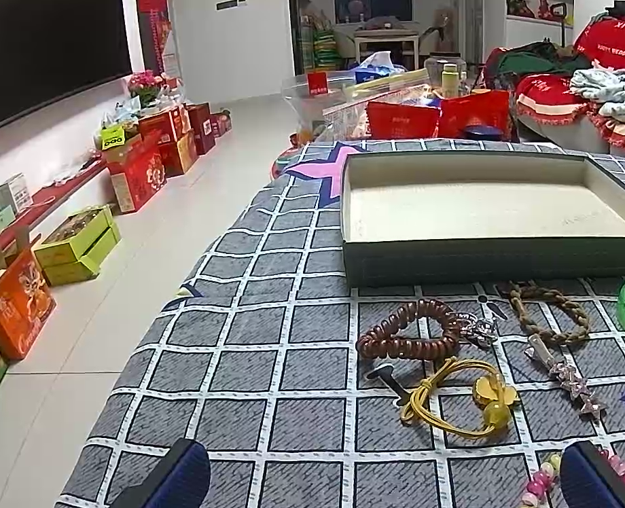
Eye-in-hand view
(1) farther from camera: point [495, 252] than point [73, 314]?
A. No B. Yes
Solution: A
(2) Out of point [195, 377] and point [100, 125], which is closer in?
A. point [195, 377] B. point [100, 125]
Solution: A
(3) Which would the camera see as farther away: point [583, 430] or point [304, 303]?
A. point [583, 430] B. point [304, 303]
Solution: B
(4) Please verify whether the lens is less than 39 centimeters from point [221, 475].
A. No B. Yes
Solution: B
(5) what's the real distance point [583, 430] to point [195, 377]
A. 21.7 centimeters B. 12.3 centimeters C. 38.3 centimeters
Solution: A
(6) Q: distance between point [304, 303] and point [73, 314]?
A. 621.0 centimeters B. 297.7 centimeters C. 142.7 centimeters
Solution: C
